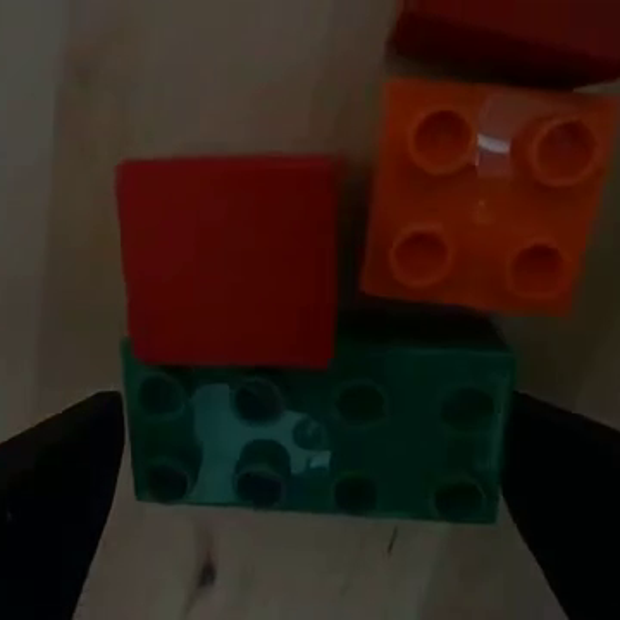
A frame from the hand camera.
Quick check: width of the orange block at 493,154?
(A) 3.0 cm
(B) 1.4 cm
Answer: A
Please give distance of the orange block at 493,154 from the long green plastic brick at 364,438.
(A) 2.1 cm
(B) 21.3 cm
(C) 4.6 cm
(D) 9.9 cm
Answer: C
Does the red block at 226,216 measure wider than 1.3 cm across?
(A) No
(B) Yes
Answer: B
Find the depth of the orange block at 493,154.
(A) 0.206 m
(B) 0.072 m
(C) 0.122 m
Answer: B
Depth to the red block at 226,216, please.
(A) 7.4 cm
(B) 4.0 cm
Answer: A
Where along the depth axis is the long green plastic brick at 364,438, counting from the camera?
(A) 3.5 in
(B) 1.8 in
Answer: A
